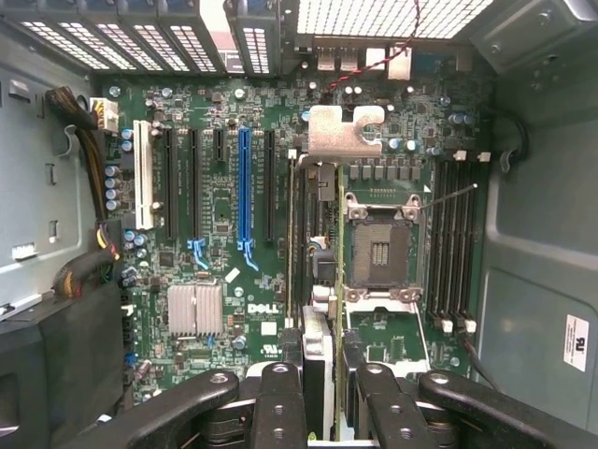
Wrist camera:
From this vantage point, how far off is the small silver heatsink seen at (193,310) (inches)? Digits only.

12.2

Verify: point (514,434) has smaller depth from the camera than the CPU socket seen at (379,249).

Yes

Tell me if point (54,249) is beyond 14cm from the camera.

Yes

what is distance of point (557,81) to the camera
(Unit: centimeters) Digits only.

23.7

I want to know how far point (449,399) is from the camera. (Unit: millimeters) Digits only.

96

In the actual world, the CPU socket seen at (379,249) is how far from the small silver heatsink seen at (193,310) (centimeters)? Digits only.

16.6

